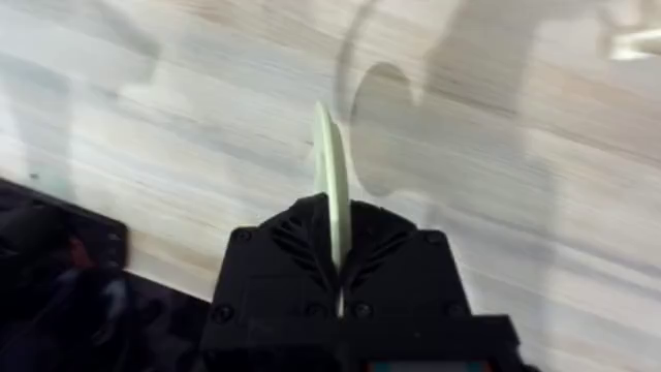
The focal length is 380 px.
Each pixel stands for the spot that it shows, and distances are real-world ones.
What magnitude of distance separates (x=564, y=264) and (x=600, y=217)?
0.175ft

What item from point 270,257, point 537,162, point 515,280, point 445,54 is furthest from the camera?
point 515,280

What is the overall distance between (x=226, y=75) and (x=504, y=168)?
249mm

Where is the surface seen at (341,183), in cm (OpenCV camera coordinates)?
(0.3, 0.1, 16.5)

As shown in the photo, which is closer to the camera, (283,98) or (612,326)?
(283,98)

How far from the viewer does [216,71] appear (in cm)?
32.8

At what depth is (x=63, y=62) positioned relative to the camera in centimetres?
35.7

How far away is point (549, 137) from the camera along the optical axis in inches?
11.66

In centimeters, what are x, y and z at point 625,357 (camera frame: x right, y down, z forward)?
(28.5, 17.3, 37.1)

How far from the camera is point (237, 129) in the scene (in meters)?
0.349

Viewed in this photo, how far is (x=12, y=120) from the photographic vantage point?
399mm

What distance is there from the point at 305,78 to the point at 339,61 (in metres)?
0.032

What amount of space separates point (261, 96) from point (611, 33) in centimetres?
26.4

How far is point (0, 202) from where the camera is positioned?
43.2cm

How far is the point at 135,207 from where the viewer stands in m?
0.414

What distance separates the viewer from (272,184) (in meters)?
0.367

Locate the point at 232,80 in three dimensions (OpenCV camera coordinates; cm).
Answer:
(-8.9, -8.7, 32.8)

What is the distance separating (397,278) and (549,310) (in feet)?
1.031

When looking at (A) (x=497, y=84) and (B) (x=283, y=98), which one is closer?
(A) (x=497, y=84)

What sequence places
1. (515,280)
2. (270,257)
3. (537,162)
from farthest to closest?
(515,280) → (537,162) → (270,257)

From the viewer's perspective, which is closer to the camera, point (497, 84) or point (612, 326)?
point (497, 84)

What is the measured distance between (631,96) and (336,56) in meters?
0.219

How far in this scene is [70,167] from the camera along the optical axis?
0.411 m
